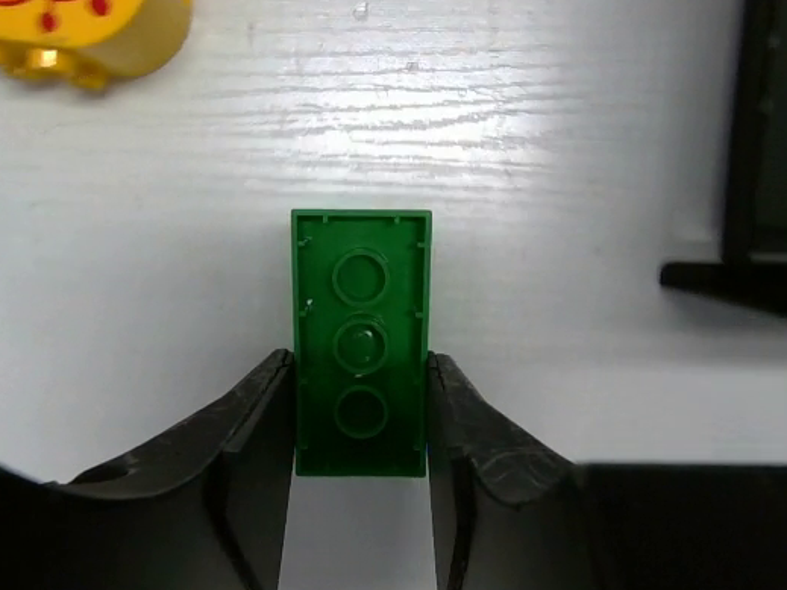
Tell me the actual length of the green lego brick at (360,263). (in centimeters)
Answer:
Approximately 6.3 cm.
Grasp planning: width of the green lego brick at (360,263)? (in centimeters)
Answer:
Approximately 3.1 cm.
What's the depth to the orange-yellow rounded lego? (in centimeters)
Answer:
Approximately 12.8 cm.
